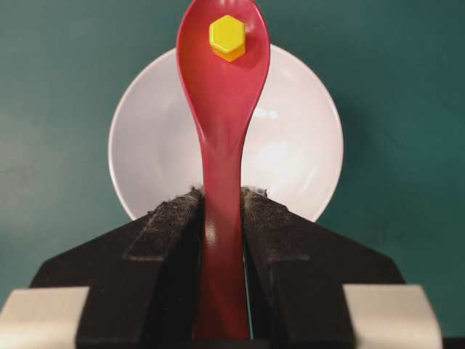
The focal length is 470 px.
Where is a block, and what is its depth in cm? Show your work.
Pixel: (228, 38)
Edge pixels: (209, 38), (245, 38)
Apparent size = 245 − 209 = 36 px
True size ≈ 1.2 cm
Depth = focal length × true size ÷ apparent size = 470 × 1.2 ÷ 36 = 15.7 cm
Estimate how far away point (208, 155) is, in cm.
16.1
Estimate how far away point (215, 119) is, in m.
0.164
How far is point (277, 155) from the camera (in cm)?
36.2
